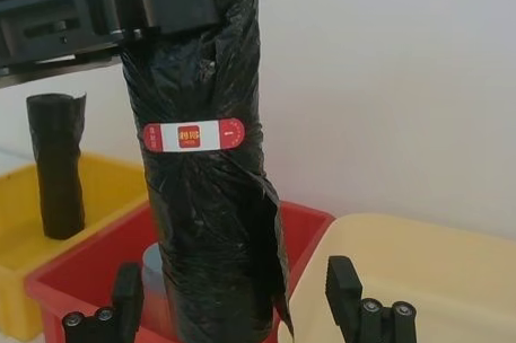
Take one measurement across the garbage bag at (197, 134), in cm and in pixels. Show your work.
Physical size ~ 4.1 cm
Edges: (141, 145), (260, 123)
Size in pixels = sqrt((260 - 141)**2 + (145 - 123)**2) = 121 px
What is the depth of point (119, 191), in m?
0.53
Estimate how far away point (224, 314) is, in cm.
16.4
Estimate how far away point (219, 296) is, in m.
0.16
